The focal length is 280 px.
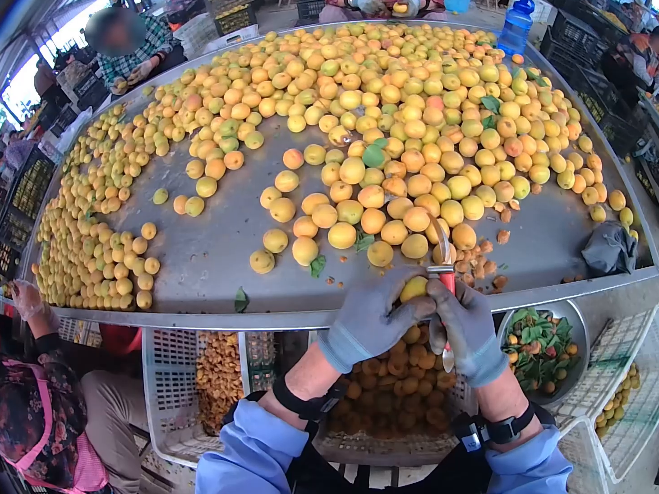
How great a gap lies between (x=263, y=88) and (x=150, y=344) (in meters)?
0.750

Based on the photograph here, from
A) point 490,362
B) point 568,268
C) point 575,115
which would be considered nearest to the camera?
point 490,362

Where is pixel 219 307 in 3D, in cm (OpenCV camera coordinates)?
(-21.1, 11.1, 48.8)

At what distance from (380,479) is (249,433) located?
60.7 cm

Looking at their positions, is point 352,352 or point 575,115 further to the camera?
point 575,115

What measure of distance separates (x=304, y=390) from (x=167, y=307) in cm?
38.1

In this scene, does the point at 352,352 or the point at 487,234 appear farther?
the point at 487,234

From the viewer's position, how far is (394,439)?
552 mm

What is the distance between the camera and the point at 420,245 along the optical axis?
430 mm

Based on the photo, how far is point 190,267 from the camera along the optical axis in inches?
20.72

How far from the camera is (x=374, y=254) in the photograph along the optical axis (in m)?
0.438

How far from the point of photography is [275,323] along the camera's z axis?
40.7 cm

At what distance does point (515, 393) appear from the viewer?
0.768 feet

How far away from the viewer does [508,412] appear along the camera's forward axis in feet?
0.764

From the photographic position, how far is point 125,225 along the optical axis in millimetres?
609

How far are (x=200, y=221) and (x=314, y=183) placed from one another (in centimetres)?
26.2

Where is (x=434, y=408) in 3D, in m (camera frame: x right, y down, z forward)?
(0.248, 0.397, 0.560)

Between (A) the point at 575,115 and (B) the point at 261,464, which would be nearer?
(B) the point at 261,464

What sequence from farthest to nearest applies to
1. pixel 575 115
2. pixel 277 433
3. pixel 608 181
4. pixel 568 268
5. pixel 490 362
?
pixel 575 115 > pixel 608 181 > pixel 568 268 > pixel 277 433 > pixel 490 362

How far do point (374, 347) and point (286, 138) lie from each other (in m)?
0.516

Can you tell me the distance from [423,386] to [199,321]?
51.9 cm

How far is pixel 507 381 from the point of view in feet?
0.792

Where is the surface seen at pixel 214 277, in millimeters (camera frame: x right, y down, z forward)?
(-225, 56, 509)
